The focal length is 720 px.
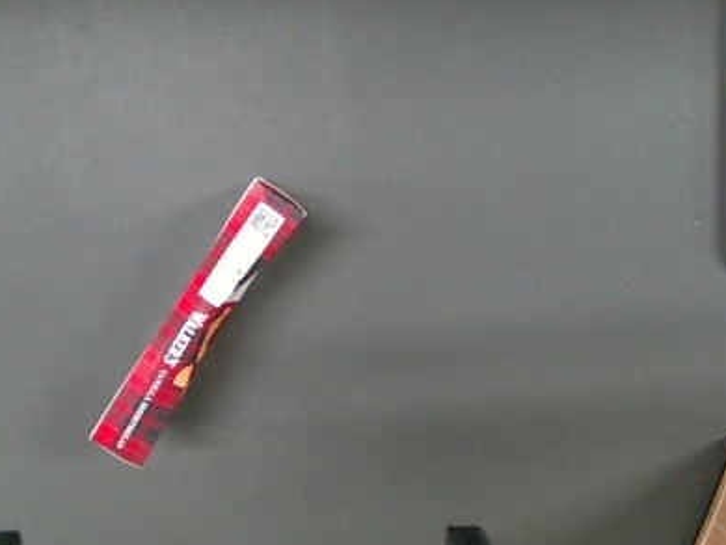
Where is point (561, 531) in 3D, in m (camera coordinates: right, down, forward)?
(0.164, 0.216, 0.614)

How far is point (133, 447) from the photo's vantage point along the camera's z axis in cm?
48.8

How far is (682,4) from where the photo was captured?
57.3 centimetres

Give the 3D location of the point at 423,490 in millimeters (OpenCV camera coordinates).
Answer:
(49, 179, 594)

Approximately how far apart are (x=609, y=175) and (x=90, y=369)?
0.431 m

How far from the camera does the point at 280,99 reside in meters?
0.542

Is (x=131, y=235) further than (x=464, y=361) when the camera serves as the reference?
No

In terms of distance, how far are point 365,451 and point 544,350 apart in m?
0.163

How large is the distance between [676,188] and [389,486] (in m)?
0.325

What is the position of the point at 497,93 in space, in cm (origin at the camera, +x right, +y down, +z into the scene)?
(10.0, -13.4, 56.2)

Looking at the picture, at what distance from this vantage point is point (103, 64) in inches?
20.60

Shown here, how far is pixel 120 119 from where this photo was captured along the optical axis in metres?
0.529

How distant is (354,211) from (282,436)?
18.8 centimetres

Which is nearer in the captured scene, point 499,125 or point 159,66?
point 159,66

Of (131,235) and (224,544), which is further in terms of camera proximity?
(224,544)

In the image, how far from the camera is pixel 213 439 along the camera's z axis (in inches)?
22.26

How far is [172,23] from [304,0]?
3.88 inches

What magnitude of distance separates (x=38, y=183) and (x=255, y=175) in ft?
0.543

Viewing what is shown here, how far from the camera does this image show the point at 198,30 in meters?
0.529

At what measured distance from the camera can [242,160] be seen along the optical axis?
1.780 feet

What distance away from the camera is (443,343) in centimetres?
58.0
